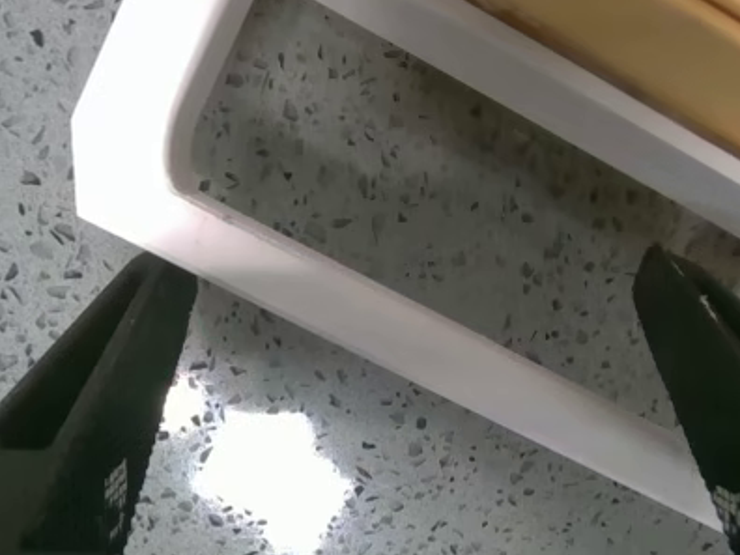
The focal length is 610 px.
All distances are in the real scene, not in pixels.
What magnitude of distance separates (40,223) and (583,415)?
123mm

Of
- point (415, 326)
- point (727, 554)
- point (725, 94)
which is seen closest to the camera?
point (725, 94)

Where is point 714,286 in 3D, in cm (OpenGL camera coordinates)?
(5.9, -0.2, -10.4)

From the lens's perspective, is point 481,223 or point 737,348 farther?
point 481,223

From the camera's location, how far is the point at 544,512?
15.3 cm

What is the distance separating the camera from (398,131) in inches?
5.49

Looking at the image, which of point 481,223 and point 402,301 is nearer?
point 402,301

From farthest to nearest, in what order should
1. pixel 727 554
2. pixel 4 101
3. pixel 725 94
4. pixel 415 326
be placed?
pixel 727 554, pixel 4 101, pixel 415 326, pixel 725 94

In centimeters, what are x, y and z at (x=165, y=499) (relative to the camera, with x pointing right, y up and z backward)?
(-5.0, -5.5, -14.8)

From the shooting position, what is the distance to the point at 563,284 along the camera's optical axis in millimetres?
146

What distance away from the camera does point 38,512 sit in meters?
0.07

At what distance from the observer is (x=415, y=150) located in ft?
0.46

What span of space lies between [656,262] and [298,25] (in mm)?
91

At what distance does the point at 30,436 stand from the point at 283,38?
0.10 m

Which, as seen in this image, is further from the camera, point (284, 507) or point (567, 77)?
point (284, 507)

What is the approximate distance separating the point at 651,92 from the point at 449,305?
2.76 inches

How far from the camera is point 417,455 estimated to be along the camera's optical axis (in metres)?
0.15

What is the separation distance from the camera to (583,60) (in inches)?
3.48

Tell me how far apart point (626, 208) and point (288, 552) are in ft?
0.39

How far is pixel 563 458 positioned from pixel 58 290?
12.9 cm

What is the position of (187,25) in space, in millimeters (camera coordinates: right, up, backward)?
(-28, 39, -95)

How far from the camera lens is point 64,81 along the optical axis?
0.442ft

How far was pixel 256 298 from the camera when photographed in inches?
4.00
